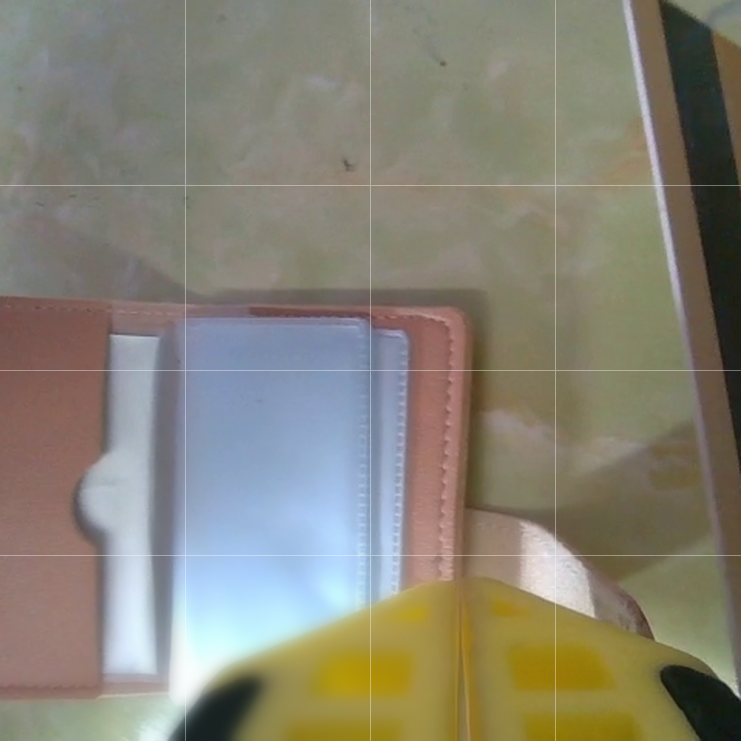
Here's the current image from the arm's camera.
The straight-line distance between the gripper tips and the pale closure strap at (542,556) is 0.031m.
